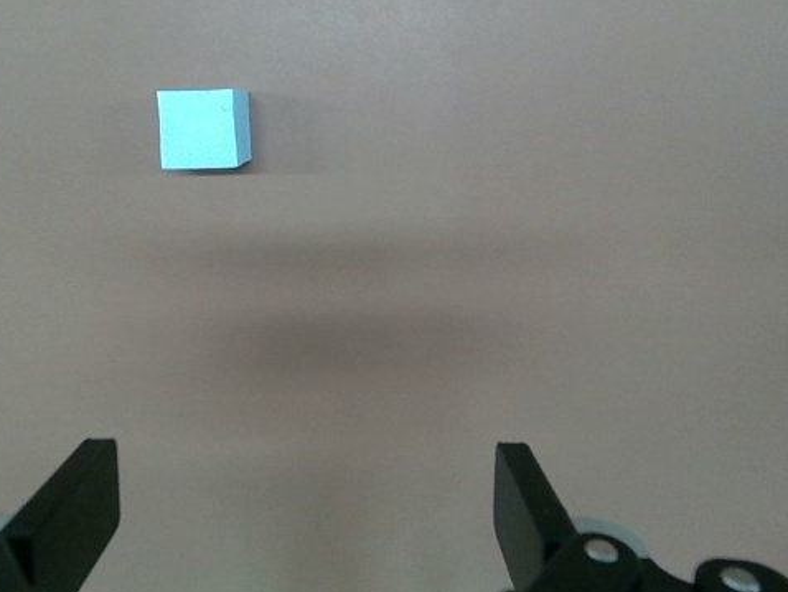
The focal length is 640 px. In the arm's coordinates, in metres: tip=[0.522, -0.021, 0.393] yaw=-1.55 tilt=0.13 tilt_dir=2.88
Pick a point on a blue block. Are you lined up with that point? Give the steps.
Blue block: at (203, 122)
Going straight down, the gripper lands at: (353, 191)
Offset right in the image ~ -0.113 m
Offset up in the image ~ 0.063 m
Image right, in the arm's axes = (cos(yaw), sin(yaw)) = (cos(-1.55), sin(-1.55)) = (0.021, -1.000)
Image up, in the arm's axes = (-sin(yaw), cos(yaw)) = (1.000, 0.021)
Move = offset right * image right + offset up * image up = -0.113 * (0.021, -1.000) + 0.063 * (1.000, 0.021) = (0.061, 0.114) m
New position = tip + move = (0.522, -0.021) + (0.061, 0.114) = (0.583, 0.093) m
Distance to move = sqrt(0.061**2 + 0.114**2) = 0.129 m
Lined up (within 0.02 m)? 0.129 >= 0.02, so no
